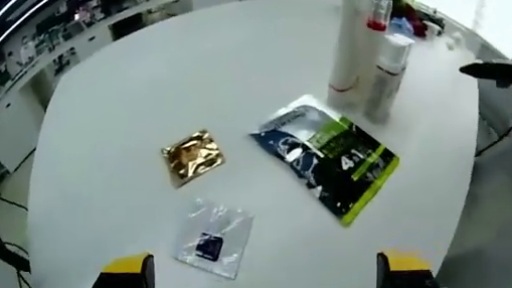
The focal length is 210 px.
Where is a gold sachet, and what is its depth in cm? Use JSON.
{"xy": [192, 156], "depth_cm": 23.8}
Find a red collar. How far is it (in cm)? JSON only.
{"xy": [375, 25], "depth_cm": 19.8}
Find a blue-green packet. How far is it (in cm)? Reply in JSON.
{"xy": [330, 154], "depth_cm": 22.6}
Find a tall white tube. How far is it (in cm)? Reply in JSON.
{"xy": [349, 43], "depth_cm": 20.0}
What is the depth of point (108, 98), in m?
0.344
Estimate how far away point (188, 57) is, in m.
0.413
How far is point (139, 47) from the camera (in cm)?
52.5
